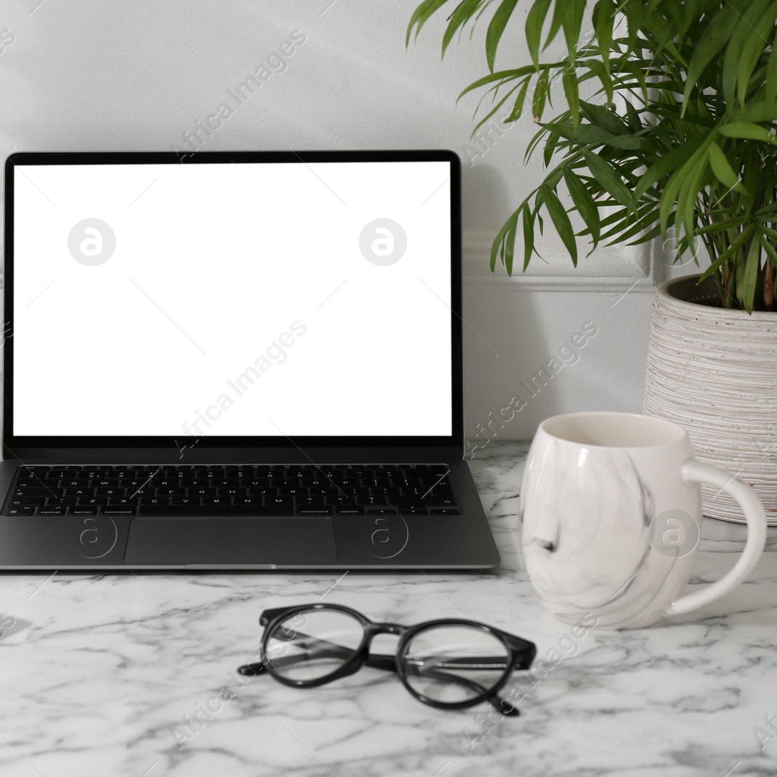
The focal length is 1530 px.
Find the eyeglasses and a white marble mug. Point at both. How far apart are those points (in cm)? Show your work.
Eyeglasses: pixel (416, 660), depth ~ 74.9 cm
White marble mug: pixel (622, 520), depth ~ 76.2 cm
Offset across the image ~ 12.4 cm
Depth offset = 76.2 - 74.9 = 1.3 cm
Total distance = sqrt(offset across the image**2 + depth offset**2) = sqrt(12.4**2 + 1.3**2) = 12.5 cm
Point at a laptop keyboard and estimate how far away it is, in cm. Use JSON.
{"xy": [231, 491], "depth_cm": 94.7}
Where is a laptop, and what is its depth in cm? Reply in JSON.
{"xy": [232, 365], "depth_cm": 102.3}
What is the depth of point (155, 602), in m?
0.829
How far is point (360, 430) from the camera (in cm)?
101.6
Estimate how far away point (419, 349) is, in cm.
102.0
